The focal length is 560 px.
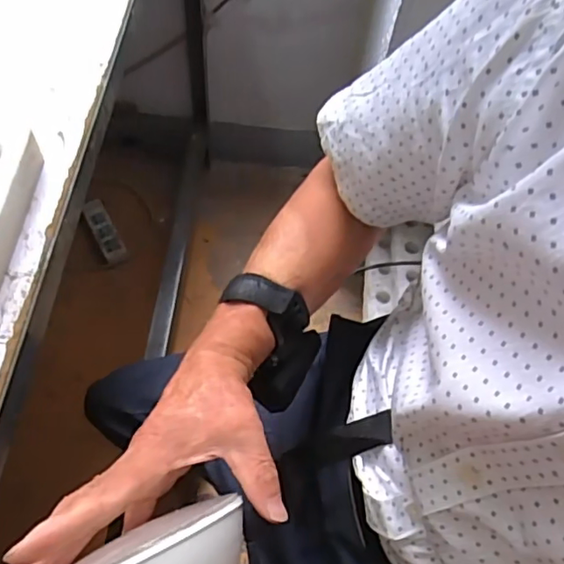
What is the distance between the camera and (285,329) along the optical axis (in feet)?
1.320

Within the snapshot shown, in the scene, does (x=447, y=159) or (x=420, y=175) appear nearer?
(x=447, y=159)

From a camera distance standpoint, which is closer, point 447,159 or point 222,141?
point 447,159

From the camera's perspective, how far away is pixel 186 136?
4.964ft

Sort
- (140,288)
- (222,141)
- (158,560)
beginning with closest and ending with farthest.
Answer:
(158,560) → (140,288) → (222,141)

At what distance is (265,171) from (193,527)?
1383 millimetres

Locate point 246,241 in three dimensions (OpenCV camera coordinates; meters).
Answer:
(-0.090, -0.103, 1.417)

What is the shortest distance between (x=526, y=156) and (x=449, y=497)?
0.182m

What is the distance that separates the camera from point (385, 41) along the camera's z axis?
33.63 inches

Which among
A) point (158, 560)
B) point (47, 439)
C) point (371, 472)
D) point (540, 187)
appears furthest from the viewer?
point (47, 439)

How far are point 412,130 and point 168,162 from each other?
50.81 inches

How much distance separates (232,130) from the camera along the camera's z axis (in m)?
1.449

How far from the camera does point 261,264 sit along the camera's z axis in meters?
0.406

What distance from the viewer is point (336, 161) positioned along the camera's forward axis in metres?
0.404

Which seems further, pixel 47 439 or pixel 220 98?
pixel 220 98

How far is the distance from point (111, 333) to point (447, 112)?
104.3cm

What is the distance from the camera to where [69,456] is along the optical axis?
1.170 m

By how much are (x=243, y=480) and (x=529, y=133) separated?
0.222m

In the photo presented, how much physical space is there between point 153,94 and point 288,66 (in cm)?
35.1

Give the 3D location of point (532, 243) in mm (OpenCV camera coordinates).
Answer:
(100, -15, 224)

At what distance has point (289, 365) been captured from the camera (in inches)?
16.65

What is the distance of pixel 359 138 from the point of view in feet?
1.219

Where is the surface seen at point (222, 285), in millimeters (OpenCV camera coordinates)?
(-146, 10, 1367)
